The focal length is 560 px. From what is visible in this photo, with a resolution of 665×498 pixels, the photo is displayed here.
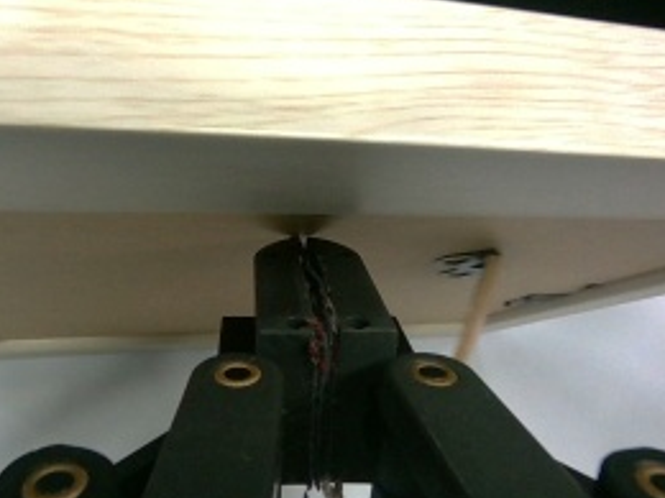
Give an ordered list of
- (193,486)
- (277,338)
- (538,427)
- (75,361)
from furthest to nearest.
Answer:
1. (538,427)
2. (75,361)
3. (277,338)
4. (193,486)

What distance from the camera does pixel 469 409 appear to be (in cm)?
6.7

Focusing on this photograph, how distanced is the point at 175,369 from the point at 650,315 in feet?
0.90

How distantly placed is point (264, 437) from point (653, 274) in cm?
20.7

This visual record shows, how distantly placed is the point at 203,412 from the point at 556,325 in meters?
0.29

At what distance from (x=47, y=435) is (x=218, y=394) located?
0.17 metres

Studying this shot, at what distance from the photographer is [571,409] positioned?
0.28 meters

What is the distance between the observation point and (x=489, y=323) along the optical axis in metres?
0.28

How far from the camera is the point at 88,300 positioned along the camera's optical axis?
17.0 centimetres

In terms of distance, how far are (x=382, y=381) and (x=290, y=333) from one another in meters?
0.01

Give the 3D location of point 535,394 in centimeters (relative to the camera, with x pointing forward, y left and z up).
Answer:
(28.3, -9.7, -7.1)

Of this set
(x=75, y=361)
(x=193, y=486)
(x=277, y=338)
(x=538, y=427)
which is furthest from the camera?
(x=538, y=427)

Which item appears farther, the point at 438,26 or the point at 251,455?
the point at 438,26

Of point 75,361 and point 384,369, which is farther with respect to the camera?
point 75,361

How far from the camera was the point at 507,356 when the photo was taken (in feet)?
0.96

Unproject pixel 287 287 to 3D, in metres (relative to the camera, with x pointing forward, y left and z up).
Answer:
(0.093, 0.008, -0.006)

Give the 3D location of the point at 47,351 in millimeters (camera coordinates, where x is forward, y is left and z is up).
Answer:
(212, 117, -42)

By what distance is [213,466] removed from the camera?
0.178 feet

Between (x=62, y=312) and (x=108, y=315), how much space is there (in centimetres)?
1.6

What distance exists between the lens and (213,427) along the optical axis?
6.0cm

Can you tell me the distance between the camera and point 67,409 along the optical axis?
8.04 inches

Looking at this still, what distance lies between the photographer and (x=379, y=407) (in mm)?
75

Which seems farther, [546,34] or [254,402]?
[546,34]
